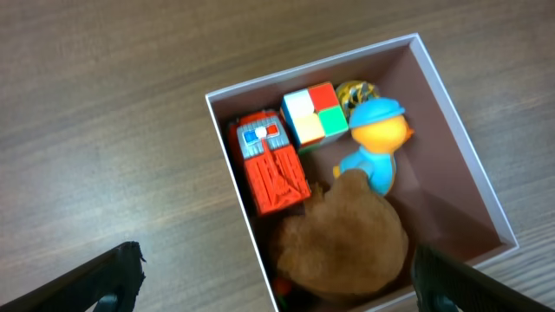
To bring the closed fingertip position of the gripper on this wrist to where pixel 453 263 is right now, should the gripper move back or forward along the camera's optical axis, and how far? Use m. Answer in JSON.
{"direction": "back", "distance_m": 0.020}

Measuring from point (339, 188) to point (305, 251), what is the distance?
0.191 ft

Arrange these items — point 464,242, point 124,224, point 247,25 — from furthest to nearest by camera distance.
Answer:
point 247,25, point 124,224, point 464,242

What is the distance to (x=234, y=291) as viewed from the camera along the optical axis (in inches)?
11.03

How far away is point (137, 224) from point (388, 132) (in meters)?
0.260

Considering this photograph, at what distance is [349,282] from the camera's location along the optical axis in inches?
8.37

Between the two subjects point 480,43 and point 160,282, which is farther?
point 480,43

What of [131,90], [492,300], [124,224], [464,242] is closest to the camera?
[492,300]

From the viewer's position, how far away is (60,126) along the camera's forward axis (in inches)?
11.84

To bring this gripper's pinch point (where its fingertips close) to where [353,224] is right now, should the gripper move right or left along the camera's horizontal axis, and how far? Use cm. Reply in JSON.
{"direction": "right", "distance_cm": 5.8}

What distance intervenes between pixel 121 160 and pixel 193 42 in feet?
0.513

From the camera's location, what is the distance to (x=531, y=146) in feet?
1.081

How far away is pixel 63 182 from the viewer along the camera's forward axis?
0.290 meters

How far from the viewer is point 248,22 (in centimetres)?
33.7

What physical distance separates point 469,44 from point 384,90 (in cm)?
14.4

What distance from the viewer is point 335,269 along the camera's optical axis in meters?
0.214

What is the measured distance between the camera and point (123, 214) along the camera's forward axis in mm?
287

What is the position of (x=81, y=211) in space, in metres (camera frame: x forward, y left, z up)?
(0.286, 0.201, -0.055)

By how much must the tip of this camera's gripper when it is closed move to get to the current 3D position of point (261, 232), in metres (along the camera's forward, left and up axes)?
(0.180, 0.016, -0.040)

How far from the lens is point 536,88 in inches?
13.54

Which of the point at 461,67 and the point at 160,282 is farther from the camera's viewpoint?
the point at 461,67

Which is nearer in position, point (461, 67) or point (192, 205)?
point (192, 205)

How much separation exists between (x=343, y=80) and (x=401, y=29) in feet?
0.443

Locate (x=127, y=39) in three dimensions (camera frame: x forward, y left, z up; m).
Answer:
(0.324, 0.176, 0.137)

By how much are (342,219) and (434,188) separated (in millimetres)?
132

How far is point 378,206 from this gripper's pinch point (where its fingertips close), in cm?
14.6

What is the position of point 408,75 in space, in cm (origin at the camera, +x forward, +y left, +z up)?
(26.7, -12.4, 7.7)
